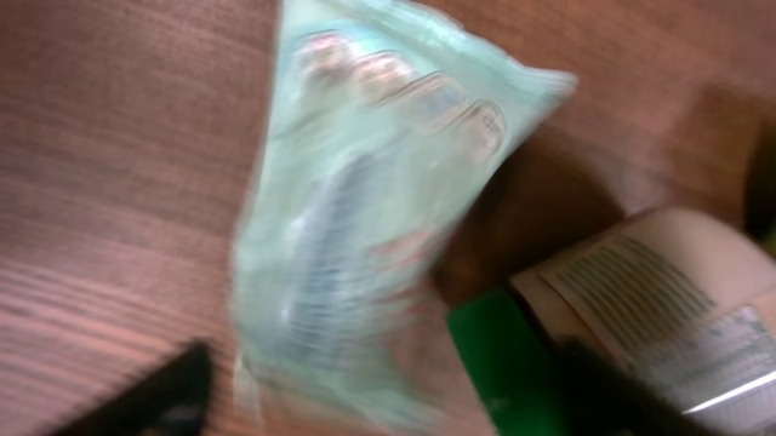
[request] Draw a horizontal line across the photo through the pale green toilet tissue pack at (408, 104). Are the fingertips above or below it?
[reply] In the photo, the fingertips are below the pale green toilet tissue pack at (408, 104).
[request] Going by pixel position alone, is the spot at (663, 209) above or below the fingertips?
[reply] The spot at (663, 209) appears above the fingertips in the shot.
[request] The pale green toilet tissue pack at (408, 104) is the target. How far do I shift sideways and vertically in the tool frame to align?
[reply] Go 0.7 cm to the right and 4.8 cm up.
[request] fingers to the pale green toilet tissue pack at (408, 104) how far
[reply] Around 8.2 cm, I'd say.
